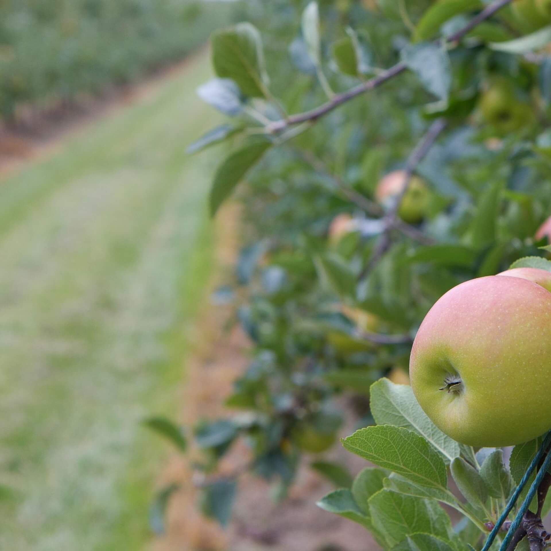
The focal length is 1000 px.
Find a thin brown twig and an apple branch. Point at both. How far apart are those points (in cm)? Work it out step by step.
Thin brown twig: pixel (361, 198), depth: about 117.4 cm
Apple branch: pixel (409, 173), depth: about 111.6 cm
Difference across the image: about 5.4 cm
Depth difference = 117.4 - 111.6 = 5.8 cm
Straight-line distance = sqrt(difference across the image^2 + depth difference^2) = sqrt(5.4^2 + 5.8^2) = 7.9 cm
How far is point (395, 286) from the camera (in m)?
0.983
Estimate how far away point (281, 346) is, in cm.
120.8
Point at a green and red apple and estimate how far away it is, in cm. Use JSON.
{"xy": [410, 198], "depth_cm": 128.1}
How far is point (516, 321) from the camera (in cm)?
60.4
